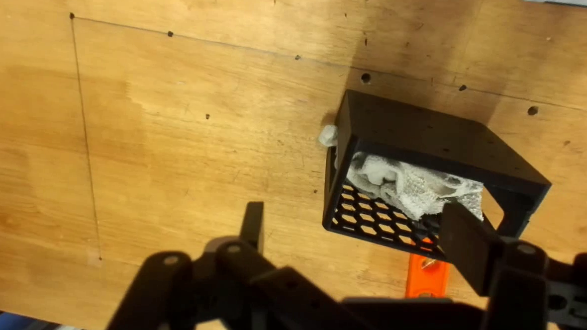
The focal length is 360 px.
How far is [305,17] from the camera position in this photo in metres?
0.338

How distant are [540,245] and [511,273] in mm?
380

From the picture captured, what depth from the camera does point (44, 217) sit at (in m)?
0.473

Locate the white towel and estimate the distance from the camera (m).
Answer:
(415,184), 0.278 m

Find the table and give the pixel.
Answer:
(175, 175)

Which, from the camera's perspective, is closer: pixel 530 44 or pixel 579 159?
pixel 530 44

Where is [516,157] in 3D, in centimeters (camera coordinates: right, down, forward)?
(16.1, -0.5, 26.8)

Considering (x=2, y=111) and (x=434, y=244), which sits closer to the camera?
(x=434, y=244)

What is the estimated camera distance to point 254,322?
0.098m

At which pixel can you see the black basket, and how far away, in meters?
[429, 128], 0.290 meters

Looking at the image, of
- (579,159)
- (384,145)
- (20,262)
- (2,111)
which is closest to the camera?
(384,145)

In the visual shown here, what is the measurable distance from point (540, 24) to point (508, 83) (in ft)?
0.174

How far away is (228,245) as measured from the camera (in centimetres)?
11.7

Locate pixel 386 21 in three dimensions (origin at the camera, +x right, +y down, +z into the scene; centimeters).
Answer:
(8.4, -13.0, 33.2)

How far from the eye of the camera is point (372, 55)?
13.62 inches

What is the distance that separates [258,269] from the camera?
10.5cm

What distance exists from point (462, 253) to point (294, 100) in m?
0.258

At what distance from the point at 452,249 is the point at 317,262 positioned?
314mm

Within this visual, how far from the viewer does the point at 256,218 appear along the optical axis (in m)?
0.140

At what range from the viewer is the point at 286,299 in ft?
0.285
